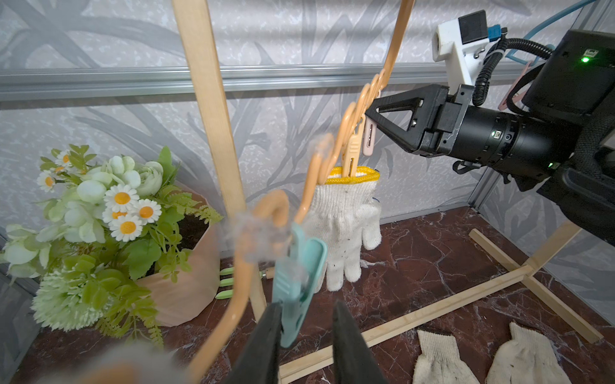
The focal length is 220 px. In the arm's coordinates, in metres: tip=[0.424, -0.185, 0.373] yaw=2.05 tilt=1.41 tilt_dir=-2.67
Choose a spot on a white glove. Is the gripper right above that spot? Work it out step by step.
White glove: at (440, 367)
Going straight down, the gripper lands: below the picture
Gap right in the picture: about 0.246 m
Gap up in the picture: about 0.087 m
Picture right, in the arm's axes = (cos(yaw), sin(yaw)) = (cos(2.05), sin(2.05)) = (-0.461, 0.887)
Picture up, in the arm's axes = (-sin(yaw), cos(yaw)) = (-0.887, -0.461)
Move = gap right * picture right + gap up * picture up = 0.246 * (-0.461, 0.887) + 0.087 * (-0.887, -0.461) = (-0.191, 0.178) m
Goal = tip + move = (0.424, -0.185) + (-0.191, 0.178) = (0.233, -0.007) m
Length of the move = sqrt((-0.191)^2 + 0.178^2) = 0.261 m
Lined up (within 0.02 m)? 0.261 >= 0.02, so no
